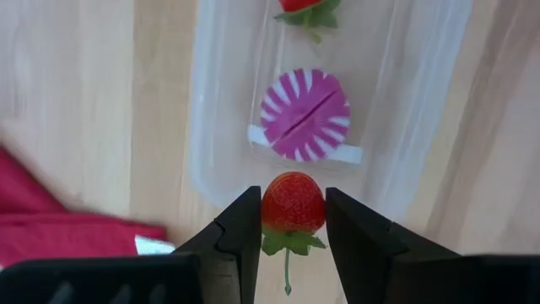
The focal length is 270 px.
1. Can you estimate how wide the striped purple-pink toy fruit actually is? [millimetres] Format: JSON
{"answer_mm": 50}
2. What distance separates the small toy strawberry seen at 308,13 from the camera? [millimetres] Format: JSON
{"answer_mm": 156}
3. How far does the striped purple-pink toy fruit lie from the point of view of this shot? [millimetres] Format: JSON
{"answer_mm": 145}
